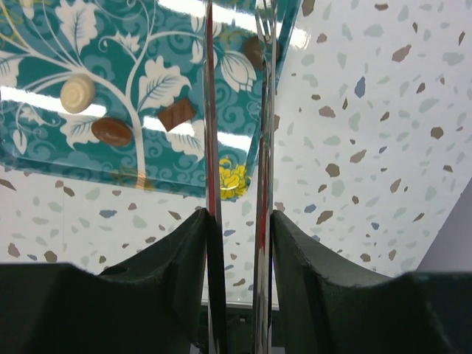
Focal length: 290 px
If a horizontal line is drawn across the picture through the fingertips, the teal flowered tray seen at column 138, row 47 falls above it.
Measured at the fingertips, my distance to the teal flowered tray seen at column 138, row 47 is 20.9 centimetres.
